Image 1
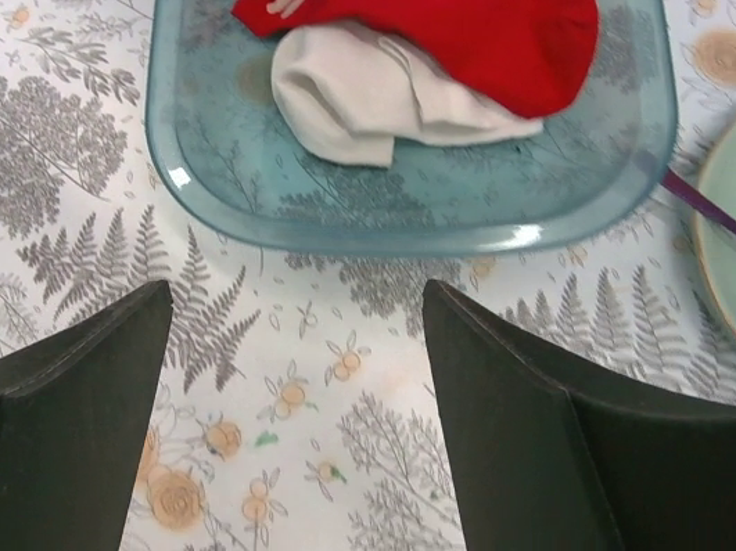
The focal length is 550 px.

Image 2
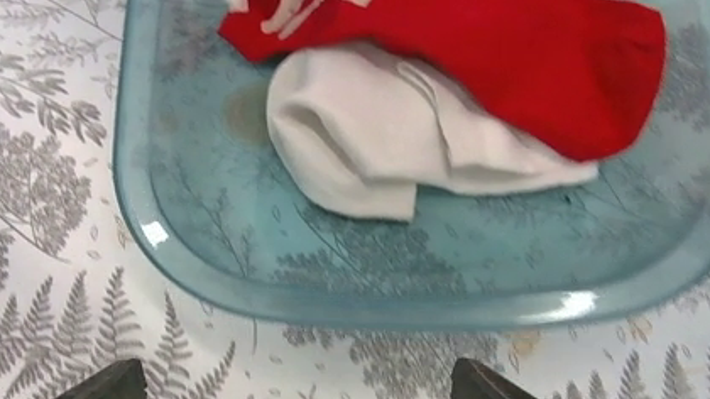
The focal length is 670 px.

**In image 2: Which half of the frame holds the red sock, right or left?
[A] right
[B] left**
[A] right

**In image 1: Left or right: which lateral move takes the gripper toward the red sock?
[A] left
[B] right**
[B] right

